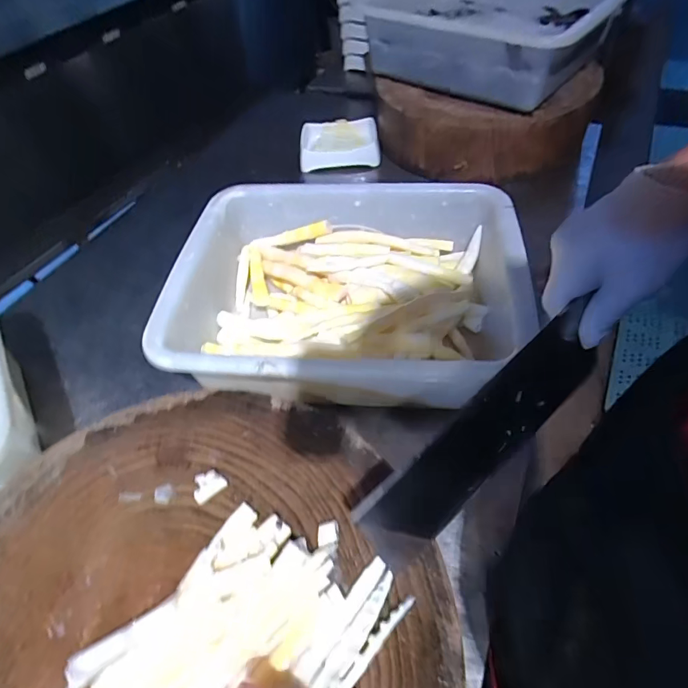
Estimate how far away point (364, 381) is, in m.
0.489
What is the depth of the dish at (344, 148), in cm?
84.5
